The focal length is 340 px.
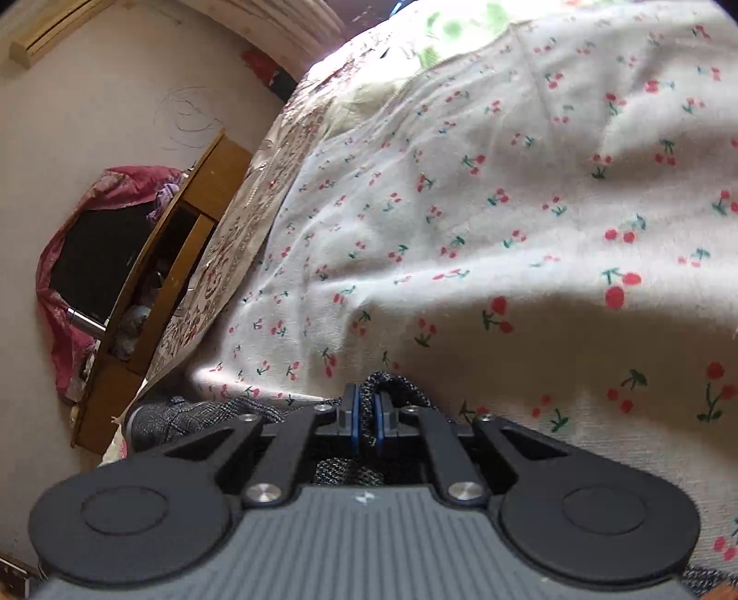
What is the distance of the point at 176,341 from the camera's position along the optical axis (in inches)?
17.09

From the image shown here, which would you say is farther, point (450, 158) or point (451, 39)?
point (451, 39)

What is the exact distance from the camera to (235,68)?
174.5 cm

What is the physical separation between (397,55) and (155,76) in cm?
191.6

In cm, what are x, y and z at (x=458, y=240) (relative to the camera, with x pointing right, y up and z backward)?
(4.8, 3.5, -17.0)

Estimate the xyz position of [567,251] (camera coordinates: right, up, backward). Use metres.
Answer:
(0.080, 0.023, -0.117)

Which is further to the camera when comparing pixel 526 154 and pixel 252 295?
pixel 252 295

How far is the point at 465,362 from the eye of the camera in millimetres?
126

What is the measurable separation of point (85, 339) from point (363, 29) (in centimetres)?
180.3

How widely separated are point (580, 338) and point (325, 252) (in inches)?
7.54

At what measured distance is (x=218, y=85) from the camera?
5.528ft

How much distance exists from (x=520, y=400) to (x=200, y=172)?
1.388 meters

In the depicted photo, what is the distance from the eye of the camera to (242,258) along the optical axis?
37.6cm

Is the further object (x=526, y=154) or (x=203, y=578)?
(x=526, y=154)

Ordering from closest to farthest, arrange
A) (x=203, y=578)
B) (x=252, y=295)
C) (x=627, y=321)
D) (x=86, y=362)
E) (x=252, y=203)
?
1. (x=203, y=578)
2. (x=627, y=321)
3. (x=252, y=295)
4. (x=252, y=203)
5. (x=86, y=362)

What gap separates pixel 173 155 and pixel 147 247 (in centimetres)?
82.7

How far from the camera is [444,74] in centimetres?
22.8

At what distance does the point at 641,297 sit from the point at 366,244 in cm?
17.1

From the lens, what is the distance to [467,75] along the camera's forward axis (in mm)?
207

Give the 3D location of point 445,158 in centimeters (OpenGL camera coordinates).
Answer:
(5.0, 9.3, -19.4)

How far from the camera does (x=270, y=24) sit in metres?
1.447

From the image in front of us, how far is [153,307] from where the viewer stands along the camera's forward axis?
104.0 cm

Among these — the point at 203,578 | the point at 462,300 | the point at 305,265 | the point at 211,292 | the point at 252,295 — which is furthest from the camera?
the point at 211,292
